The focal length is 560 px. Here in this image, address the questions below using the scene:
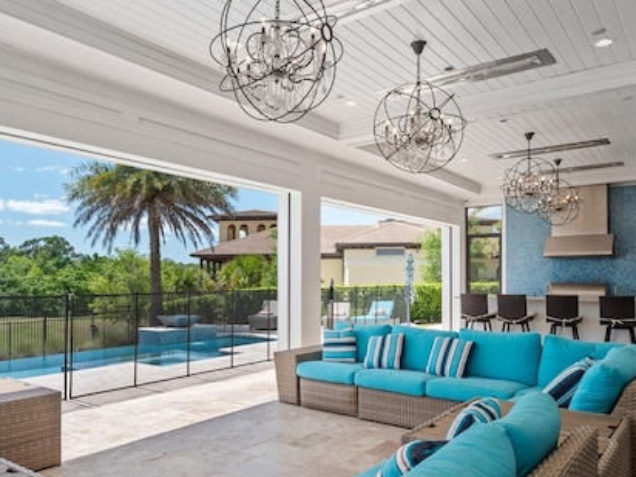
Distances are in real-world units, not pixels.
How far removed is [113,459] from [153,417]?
3.76ft

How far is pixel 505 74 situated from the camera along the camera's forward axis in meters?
5.29

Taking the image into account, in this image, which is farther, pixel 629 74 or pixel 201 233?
pixel 201 233

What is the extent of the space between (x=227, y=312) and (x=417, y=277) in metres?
11.4

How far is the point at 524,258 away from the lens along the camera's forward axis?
1161 centimetres

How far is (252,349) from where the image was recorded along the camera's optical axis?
26.9 feet

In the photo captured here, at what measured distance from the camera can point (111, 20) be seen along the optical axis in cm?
407

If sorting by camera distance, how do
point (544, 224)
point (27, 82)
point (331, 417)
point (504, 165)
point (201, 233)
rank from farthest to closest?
point (201, 233), point (544, 224), point (504, 165), point (331, 417), point (27, 82)

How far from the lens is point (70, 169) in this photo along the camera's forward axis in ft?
52.8

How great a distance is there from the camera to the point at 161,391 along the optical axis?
6.06 metres

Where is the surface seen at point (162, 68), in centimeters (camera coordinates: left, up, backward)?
(131, 142, -464)

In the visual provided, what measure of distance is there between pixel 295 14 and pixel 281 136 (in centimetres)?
283

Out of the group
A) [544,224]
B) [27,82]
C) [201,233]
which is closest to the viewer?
[27,82]

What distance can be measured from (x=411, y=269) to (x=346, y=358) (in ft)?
31.7

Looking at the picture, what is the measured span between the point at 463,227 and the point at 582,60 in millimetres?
7403

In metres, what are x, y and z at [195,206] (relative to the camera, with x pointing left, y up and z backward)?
(3.24, 0.84, -14.42)

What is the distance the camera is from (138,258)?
1675 centimetres

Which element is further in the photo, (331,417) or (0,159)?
(0,159)

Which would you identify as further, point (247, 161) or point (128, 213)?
point (128, 213)

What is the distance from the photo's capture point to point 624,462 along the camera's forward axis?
9.44 feet

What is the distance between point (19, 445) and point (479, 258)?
10.7 meters

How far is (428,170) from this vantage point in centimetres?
542

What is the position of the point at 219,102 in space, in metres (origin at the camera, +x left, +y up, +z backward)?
(0.96, 1.31, -5.40)
